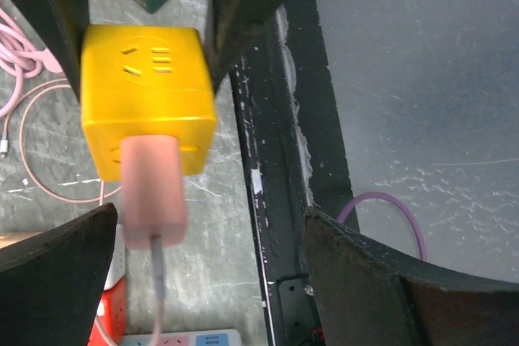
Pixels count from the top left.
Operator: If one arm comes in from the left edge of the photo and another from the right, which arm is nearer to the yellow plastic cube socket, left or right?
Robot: left
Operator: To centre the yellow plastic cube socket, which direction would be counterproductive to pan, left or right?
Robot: right
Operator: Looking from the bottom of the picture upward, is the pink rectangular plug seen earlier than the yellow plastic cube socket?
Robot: yes
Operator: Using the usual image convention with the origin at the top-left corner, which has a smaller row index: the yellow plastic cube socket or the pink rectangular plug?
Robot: the yellow plastic cube socket
